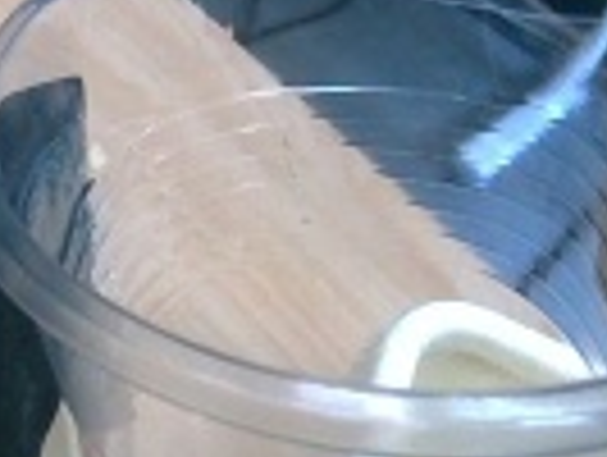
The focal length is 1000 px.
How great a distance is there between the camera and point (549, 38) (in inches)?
4.61

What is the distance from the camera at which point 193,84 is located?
122 millimetres

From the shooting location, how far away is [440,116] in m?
0.135

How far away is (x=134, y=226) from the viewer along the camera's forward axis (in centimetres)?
12.3

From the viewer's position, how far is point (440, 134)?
0.138 m

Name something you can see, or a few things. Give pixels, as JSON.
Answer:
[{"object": "clear plastic cup", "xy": [403, 322]}]

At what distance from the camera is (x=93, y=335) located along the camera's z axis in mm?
62

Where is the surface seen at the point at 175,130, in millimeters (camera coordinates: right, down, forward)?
(-16, -12, 122)

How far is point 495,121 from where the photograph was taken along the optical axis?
131 millimetres

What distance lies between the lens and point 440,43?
0.128 meters

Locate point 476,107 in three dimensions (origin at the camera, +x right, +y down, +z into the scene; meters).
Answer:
(0.023, -0.016, 0.131)
